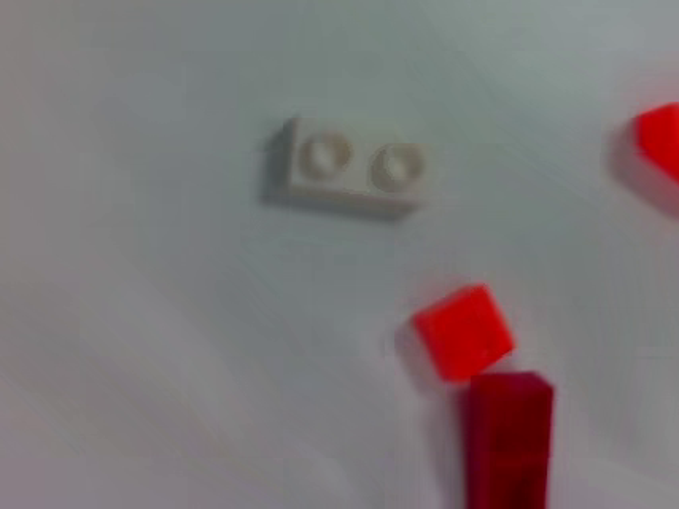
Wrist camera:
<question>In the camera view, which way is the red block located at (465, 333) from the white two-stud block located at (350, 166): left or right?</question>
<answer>right</answer>
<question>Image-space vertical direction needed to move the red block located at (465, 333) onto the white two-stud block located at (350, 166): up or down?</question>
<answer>up</answer>
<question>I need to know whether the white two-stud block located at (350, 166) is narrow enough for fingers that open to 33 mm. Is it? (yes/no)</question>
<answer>yes</answer>
